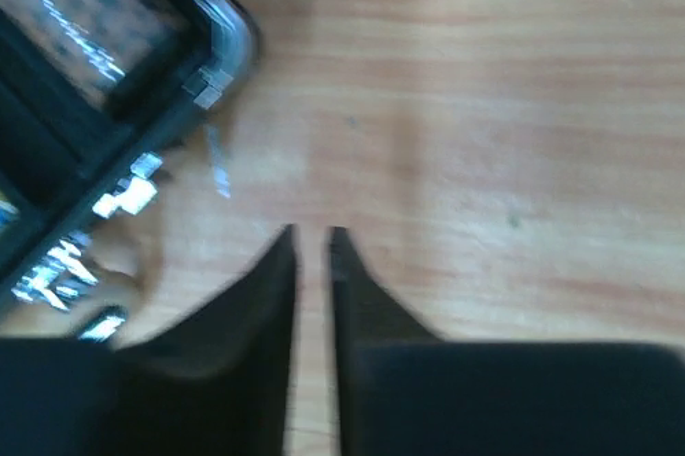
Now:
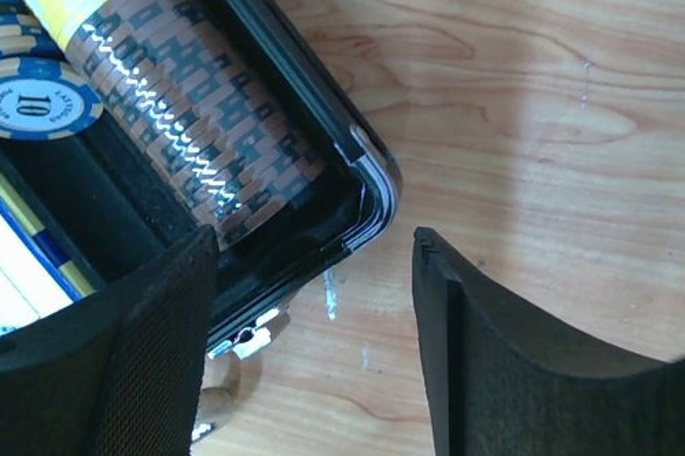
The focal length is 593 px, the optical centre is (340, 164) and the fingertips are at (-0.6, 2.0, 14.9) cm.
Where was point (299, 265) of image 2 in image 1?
[169, 108]
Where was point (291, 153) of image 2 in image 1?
[152, 7]
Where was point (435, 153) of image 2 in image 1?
[299, 22]
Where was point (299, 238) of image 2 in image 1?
[166, 80]
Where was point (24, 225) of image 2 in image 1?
out of view
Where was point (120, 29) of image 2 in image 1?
out of view
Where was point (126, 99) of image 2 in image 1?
out of view
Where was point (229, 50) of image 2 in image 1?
out of view
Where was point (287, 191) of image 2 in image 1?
[151, 37]
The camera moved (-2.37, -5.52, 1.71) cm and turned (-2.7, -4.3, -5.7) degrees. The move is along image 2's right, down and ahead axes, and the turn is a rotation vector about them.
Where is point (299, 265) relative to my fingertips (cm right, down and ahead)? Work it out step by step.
Match in image 1: (169, 108)
Lens distortion: small
With the camera's turn undone = (169, 108) rotated by (2.7, 4.3, 5.7) degrees = (223, 67)
Disparity in y = 67 - 265 = -198 px
Pixels from centre = 67 - 164 = -97 px
Depth = (focal length * move down - pixels from centre * move ahead) / disparity = (593 * (-5.52) - (-97) * 1.71) / (-198) = (-3273.36 - (-165.87)) / (-198) = -3107.49 / (-198) = 15.7 cm
Right of the camera = (x - centre x) * depth / focal length = (299 - 340) * 15.7 / 593 = -1.1 cm
Down from the camera = (y - centre y) * depth / focal length = (265 - 164) * 15.7 / 593 = 2.7 cm
From the fingertips = (right, down, depth) - fingertips = (-1.1, 2.7, 15.7) - (-0.6, 2.0, 14.9) = (-0.5, 0.7, 0.8) cm
Is that point where the fingertips would close? maybe
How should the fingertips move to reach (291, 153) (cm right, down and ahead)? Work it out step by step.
Match in image 1: (152, 7)
Lens distortion: small
With the camera's turn undone = (152, 7) rotated by (2.7, 4.3, 5.7) degrees = (215, -36)
Disparity in y = -36 - 153 = -189 px
Pixels from centre = -36 - 164 = -200 px
Depth = (focal length * move down - pixels from centre * move ahead) / disparity = (593 * (-5.52) - (-200) * 1.71) / (-189) = (-3273.36 - (-342)) / (-189) = -2931.36 / (-189) = 15.5 cm
Right of the camera = (x - centre x) * depth / focal length = (291 - 340) * 15.5 / 593 = -1.3 cm
Down from the camera = (y - centre y) * depth / focal length = (153 - 164) * 15.5 / 593 = -0.3 cm
From the fingertips = (right, down, depth) - fingertips = (-1.3, -0.3, 15.5) - (-0.6, 2.0, 14.9) = (-0.7, -2.3, 0.6) cm
Is that point where the fingertips would close? no
